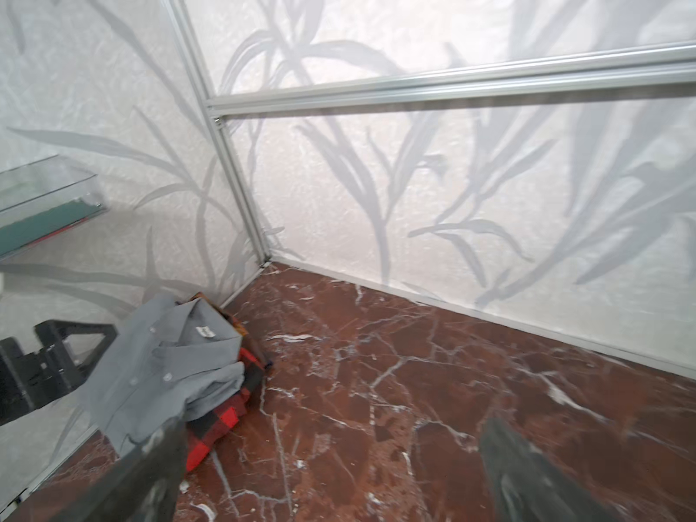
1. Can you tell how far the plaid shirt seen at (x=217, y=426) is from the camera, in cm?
43.5
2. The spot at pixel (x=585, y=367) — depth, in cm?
48.3
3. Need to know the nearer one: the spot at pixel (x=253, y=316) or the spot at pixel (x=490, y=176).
spot at pixel (x=490, y=176)
